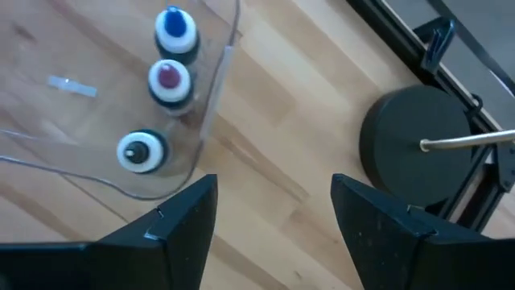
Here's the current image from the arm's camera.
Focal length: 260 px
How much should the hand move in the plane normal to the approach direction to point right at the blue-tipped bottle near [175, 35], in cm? 7 centimetres left and 6 centimetres up in the end effector's frame.
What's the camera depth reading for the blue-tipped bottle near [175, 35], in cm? I'd estimate 18 centimetres.
